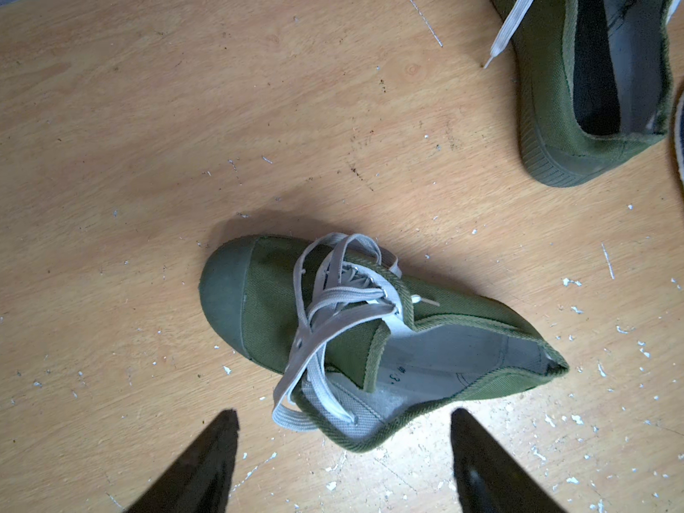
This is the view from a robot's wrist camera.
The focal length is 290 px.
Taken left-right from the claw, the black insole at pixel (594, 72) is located 8.2 in right.
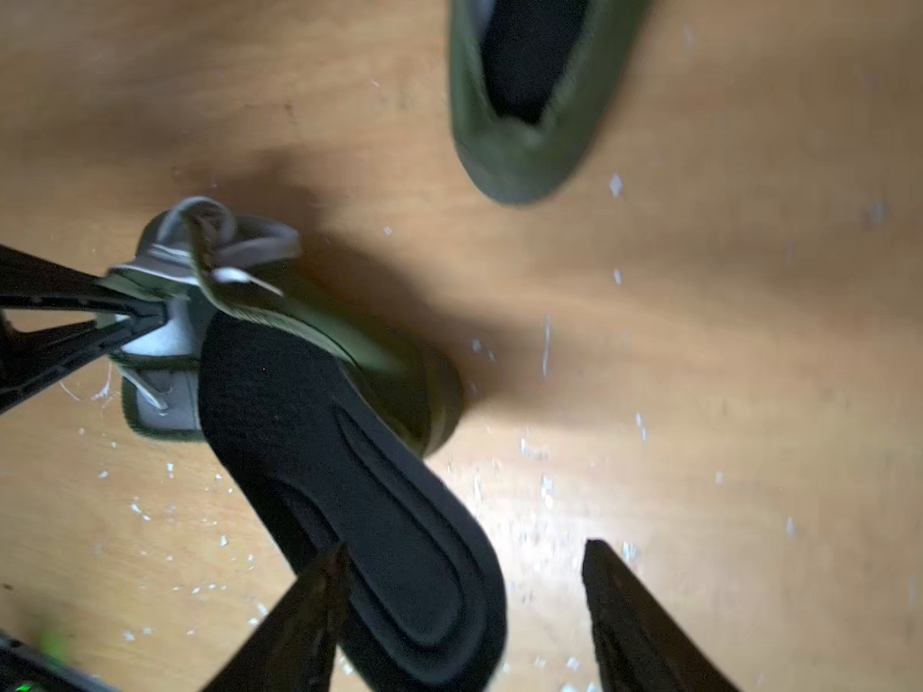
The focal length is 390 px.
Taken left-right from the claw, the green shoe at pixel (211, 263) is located 4.6 in left.
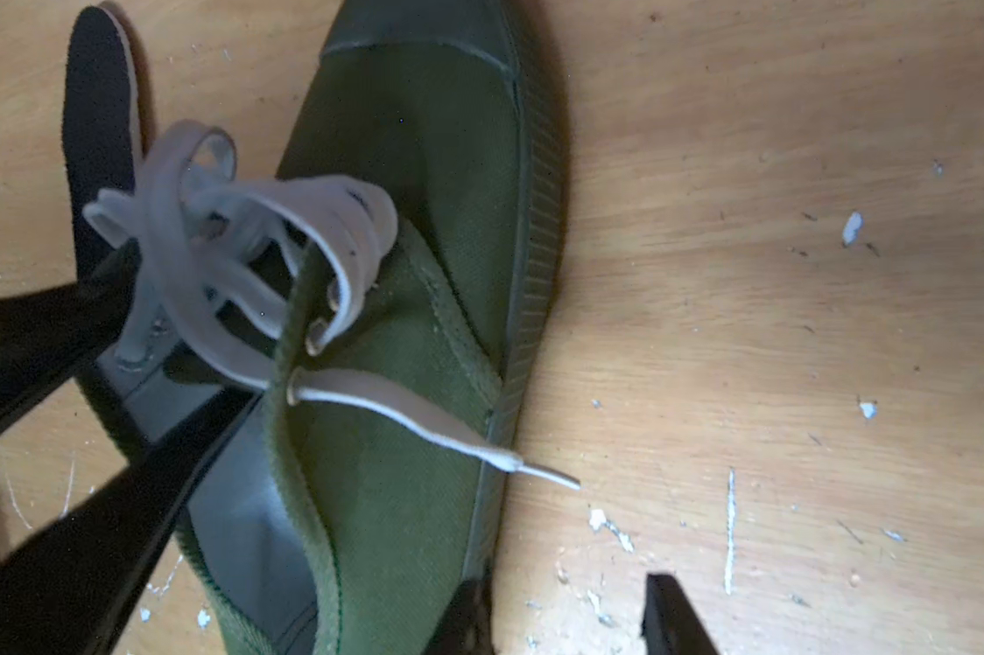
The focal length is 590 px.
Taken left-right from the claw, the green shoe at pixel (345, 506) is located 2.3 in left.
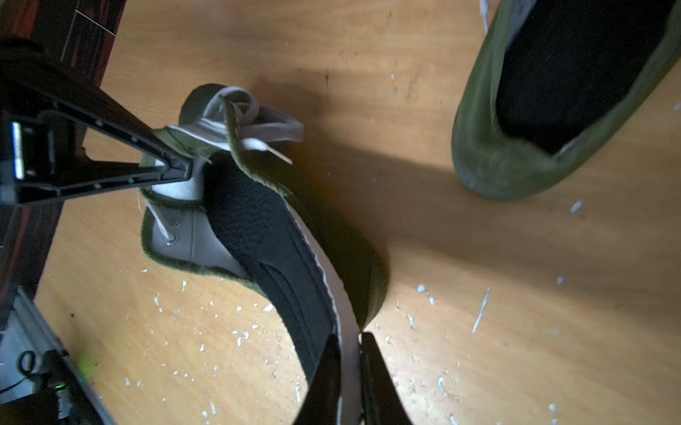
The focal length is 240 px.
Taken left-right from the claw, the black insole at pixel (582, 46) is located 5.5 in right.
